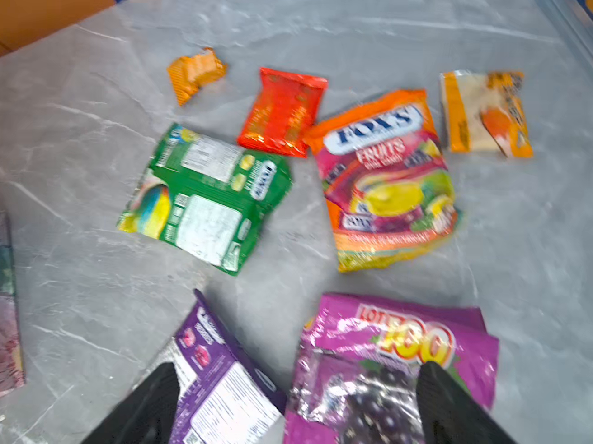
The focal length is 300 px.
Input: From the camera's view, which side of the magenta grape packet at column 390, row 349 should you push, left or right, to slide it away from the purple packet at column 219, row 391?
Output: left
Input: In standard image pixel coordinates, would the check x(the magenta grape packet at column 390, row 349) > x(the purple packet at column 219, row 391) pass?
Output: yes
